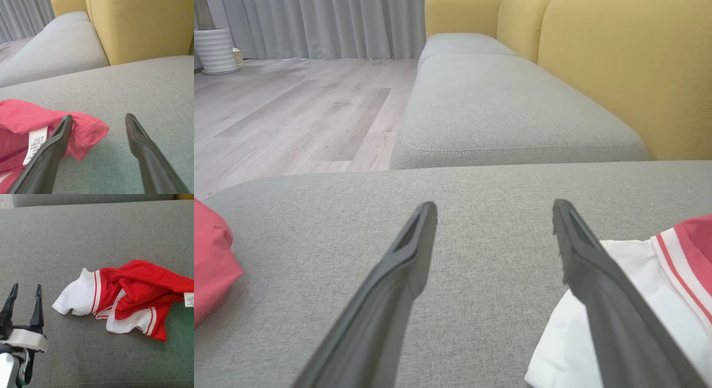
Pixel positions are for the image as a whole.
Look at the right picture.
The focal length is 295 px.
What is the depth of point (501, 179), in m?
0.394
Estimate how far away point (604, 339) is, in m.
0.067
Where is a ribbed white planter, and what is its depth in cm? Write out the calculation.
Pixel: (215, 48)
Endpoints: (197, 54), (232, 46)
Size in pixels = √((232 - 197)² + (54 - 46)²) = 36 px
Actual size ≈ 28.7 cm
Distance from the camera = focal length × actual size / size in pixels = 295 × 28.7 / 36 = 235.2 cm
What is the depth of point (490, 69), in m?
1.056
